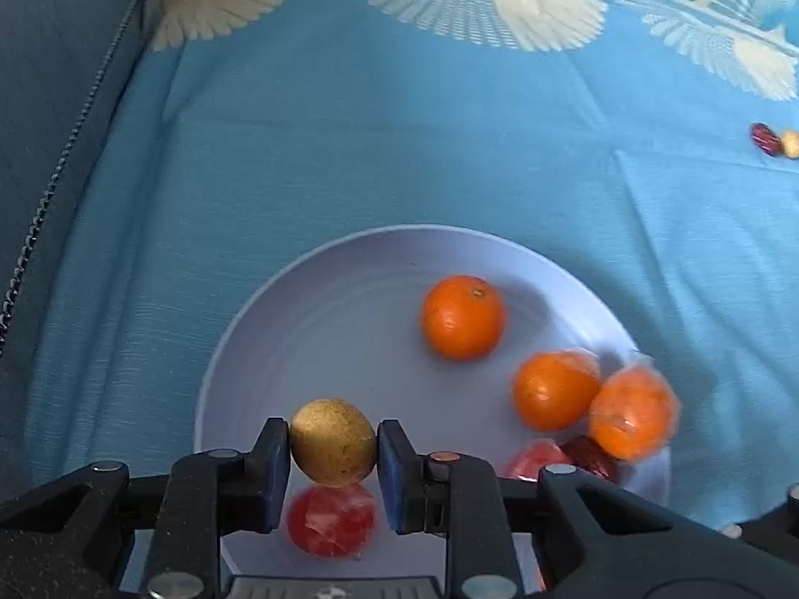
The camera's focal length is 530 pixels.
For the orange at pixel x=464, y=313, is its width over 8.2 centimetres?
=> No.
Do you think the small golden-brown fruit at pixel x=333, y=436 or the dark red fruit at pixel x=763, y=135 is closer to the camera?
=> It's the small golden-brown fruit.
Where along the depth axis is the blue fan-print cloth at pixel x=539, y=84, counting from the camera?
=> It's about 34.9 centimetres away.
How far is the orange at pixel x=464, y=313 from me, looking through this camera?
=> Somewhere near 21.8 centimetres.
